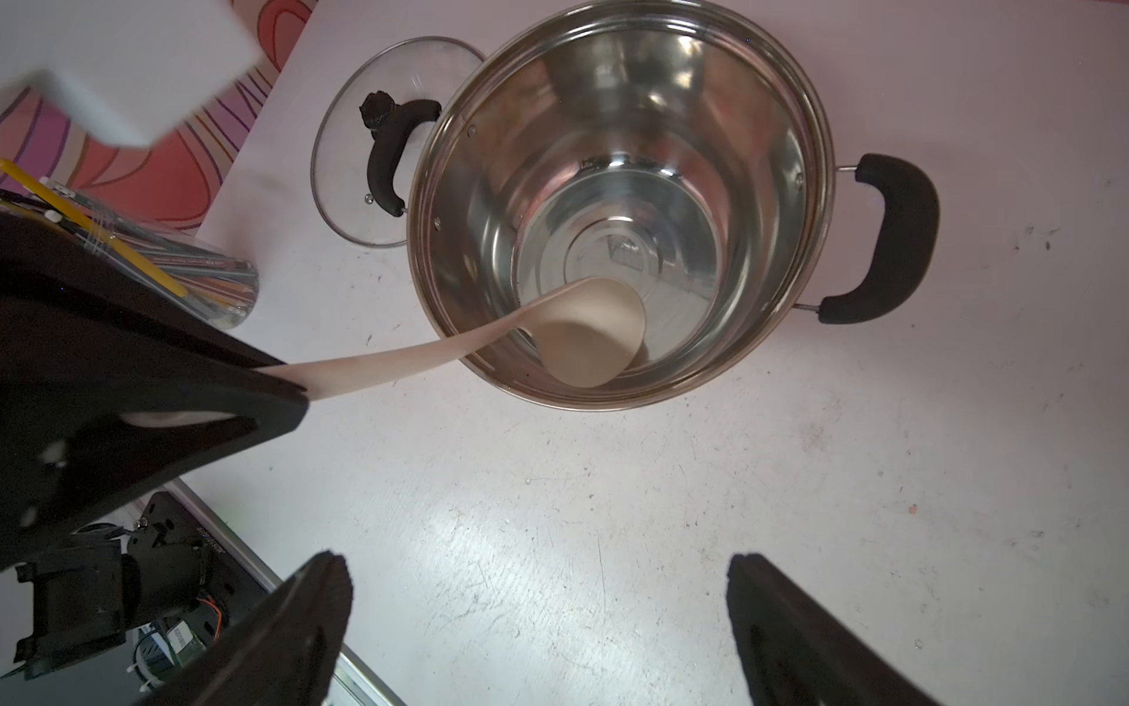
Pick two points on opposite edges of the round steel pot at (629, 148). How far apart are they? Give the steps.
Actual size ≈ 26.4 cm
Edges: (407, 214), (833, 196)
Apparent size = √((833 - 407)² + (214 - 196)²) = 426 px
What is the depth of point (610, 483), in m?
0.327
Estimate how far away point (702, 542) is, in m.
0.301
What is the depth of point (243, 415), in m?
0.130
